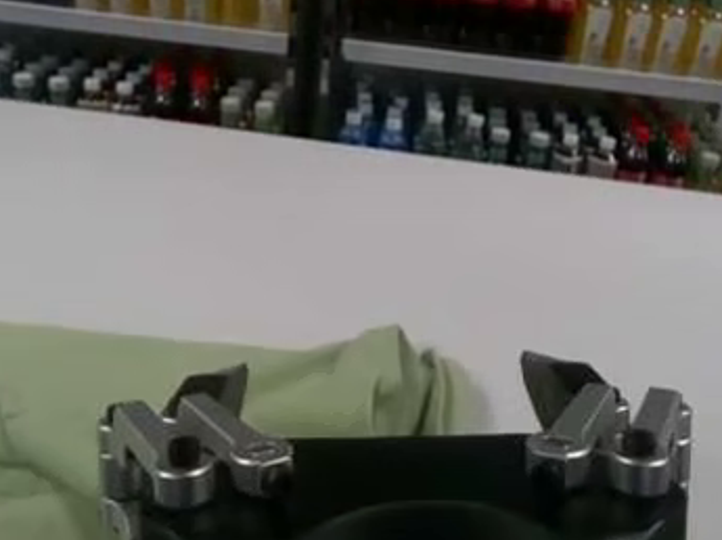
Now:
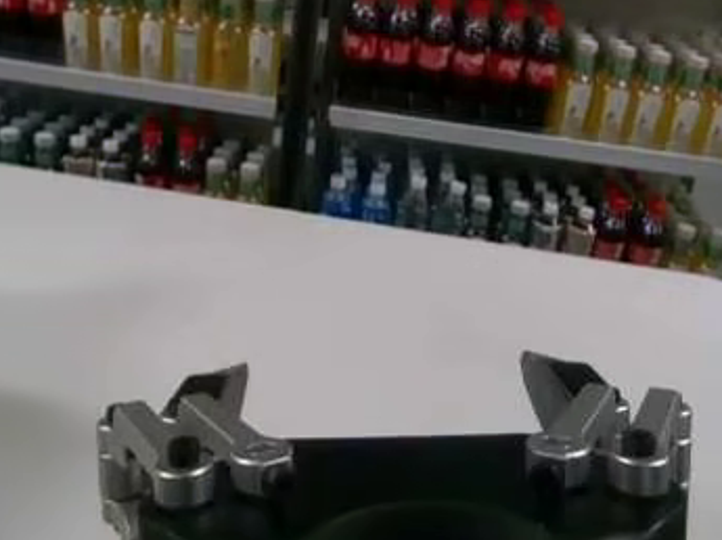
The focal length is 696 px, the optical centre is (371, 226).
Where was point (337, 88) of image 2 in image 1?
[351, 22]
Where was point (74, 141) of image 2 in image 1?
[87, 84]
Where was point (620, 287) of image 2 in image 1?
[639, 210]
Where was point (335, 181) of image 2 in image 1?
[351, 116]
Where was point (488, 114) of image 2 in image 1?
[506, 43]
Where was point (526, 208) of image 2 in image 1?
[545, 139]
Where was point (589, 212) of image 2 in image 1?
[610, 142]
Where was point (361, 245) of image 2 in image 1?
[374, 173]
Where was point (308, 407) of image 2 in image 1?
[322, 329]
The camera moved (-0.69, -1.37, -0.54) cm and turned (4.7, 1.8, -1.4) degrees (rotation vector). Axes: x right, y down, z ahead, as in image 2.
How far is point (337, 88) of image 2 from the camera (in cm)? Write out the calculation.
In image 1: (351, 22)
Lens distortion: small
Without the rotation = (351, 22) rotated by (-4.7, -1.8, 1.4) degrees = (334, 82)
Disparity in y = 82 − 88 = -6 px, too small to triangulate
Estimated depth ≈ 135.8 cm
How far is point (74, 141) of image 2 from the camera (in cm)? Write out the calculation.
In image 1: (87, 84)
Lens distortion: small
Without the rotation = (87, 84) rotated by (-4.7, -1.8, 1.4) degrees = (68, 134)
Disparity in y = 134 − 141 = -7 px, too small to triangulate
Estimated depth ≈ 142.6 cm
